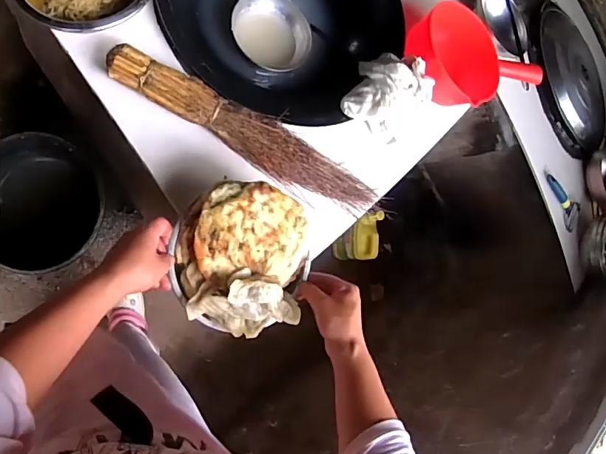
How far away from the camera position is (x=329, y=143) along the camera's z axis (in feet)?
2.16

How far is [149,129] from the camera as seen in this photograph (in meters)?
0.55

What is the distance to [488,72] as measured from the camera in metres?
0.73

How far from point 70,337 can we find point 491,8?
93.5 centimetres

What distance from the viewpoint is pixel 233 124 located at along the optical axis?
0.56 metres

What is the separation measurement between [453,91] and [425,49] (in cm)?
8.1

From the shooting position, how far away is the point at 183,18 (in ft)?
1.87

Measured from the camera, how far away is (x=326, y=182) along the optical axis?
63.2 centimetres

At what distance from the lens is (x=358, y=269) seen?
5.273 ft

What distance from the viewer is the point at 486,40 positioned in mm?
726

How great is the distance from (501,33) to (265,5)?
0.51 metres

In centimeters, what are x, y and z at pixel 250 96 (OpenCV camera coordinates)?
(-8.3, -21.8, 73.7)

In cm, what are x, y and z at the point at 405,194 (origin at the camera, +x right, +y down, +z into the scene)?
(37.1, -10.7, 158.6)

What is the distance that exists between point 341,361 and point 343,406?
53 mm

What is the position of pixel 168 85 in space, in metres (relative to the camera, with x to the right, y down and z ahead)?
(-0.160, -0.174, 0.520)

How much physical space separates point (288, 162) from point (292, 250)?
0.413 ft

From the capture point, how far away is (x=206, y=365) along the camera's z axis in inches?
51.37
